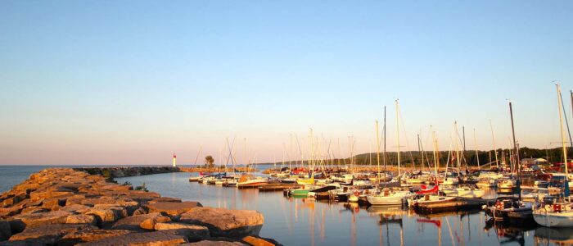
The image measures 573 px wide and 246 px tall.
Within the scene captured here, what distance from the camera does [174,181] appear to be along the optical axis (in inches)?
3135

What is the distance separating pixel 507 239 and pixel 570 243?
9.49ft

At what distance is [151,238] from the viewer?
6.49m

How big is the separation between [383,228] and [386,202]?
9.83 metres

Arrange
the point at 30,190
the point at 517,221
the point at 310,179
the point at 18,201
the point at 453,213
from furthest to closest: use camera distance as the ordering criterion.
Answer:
the point at 310,179 → the point at 453,213 → the point at 517,221 → the point at 30,190 → the point at 18,201

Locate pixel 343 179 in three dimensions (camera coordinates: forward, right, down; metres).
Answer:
(59.94, 7.85, 7.74)

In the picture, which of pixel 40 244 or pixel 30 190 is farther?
pixel 30 190

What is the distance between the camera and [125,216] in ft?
32.6

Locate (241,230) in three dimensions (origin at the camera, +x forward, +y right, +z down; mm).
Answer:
(9016, -926, 2234)

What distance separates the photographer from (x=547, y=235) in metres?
23.2

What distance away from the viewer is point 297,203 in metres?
39.7

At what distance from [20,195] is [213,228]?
48.4 feet

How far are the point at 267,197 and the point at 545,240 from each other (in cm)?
2859

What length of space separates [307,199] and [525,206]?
67.8ft

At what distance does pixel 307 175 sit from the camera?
68875 millimetres

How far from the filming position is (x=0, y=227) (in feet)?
25.2

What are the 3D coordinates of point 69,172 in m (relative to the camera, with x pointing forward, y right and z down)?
(41.31, -20.67, 4.71)

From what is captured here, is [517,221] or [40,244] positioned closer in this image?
[40,244]

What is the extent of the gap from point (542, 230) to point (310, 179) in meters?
33.0

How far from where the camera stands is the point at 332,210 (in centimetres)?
3459

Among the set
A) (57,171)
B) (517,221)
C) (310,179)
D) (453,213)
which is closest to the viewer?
(517,221)

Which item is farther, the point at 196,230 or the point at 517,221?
the point at 517,221

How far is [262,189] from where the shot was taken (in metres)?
55.2
